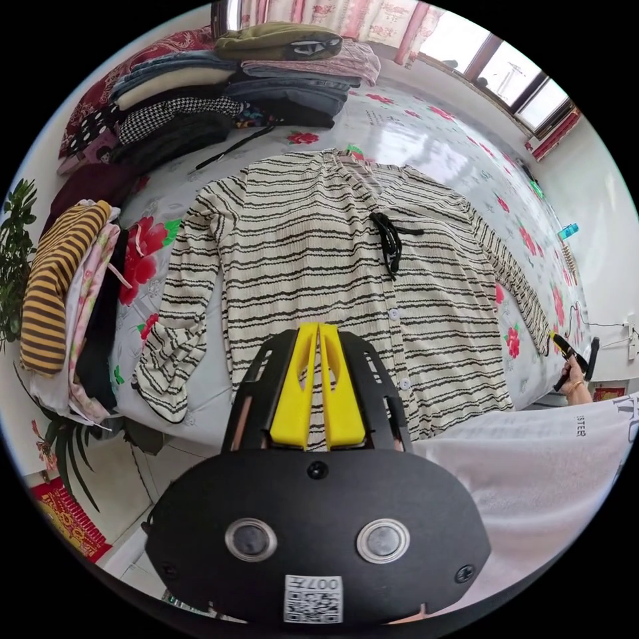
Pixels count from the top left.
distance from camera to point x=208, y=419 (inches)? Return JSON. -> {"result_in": 9}
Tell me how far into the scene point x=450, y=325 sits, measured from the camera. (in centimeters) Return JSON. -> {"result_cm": 30}
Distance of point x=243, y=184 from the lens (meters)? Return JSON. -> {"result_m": 0.28}
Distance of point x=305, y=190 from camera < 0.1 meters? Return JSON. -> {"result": false}
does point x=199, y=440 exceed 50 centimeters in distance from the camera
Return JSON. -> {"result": false}
